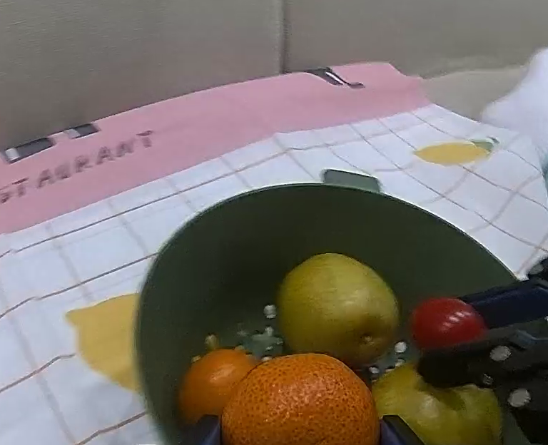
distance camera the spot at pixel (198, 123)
About 45.1 centimeters.
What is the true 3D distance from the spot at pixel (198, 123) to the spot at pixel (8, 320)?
About 23.8 centimeters.
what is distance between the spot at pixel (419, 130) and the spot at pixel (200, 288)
About 34.1 centimeters.
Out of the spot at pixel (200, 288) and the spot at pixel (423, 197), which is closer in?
The spot at pixel (200, 288).
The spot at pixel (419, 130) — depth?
About 51.6 centimeters.
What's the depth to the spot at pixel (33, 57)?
About 41.0 centimeters.
